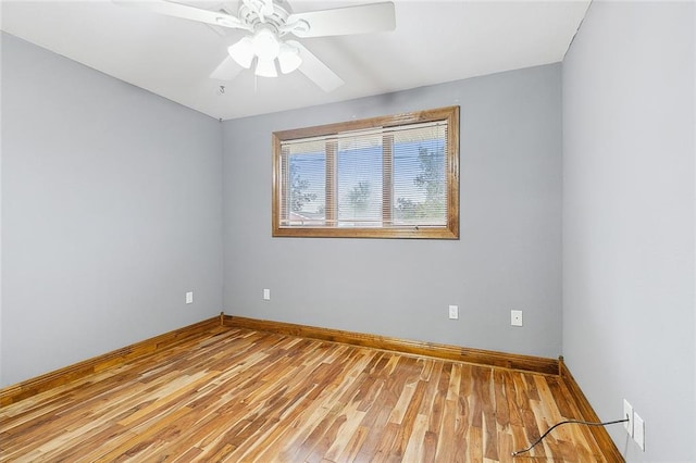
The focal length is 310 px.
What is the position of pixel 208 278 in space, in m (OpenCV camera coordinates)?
(-1.56, 0.53, 3.46)

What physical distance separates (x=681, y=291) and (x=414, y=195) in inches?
76.2

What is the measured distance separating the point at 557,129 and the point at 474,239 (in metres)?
1.01

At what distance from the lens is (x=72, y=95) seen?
2.29 metres

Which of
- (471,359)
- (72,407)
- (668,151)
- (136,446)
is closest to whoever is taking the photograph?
(668,151)

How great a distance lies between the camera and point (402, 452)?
1.55 m

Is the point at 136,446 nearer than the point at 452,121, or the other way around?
the point at 136,446

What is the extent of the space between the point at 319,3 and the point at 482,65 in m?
1.37

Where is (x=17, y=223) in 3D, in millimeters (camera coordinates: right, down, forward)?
(-2149, -53, 2018)

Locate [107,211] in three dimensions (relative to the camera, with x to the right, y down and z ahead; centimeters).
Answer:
(-196, -16, 253)

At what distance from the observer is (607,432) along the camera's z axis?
151cm

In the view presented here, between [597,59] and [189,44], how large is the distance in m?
2.46

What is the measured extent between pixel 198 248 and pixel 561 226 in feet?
11.1

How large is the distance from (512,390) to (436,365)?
0.57 metres

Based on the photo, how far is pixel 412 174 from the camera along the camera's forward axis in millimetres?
2793

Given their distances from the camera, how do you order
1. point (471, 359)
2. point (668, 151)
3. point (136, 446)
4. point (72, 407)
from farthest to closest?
point (471, 359), point (72, 407), point (136, 446), point (668, 151)

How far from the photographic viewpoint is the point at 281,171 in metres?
3.35

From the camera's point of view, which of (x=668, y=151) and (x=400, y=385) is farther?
(x=400, y=385)

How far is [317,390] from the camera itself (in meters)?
2.15

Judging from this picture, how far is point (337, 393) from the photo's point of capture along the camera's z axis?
2.11 m

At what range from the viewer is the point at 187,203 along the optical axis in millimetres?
3223

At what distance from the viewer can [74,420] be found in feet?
5.96

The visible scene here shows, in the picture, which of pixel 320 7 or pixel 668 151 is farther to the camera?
pixel 320 7
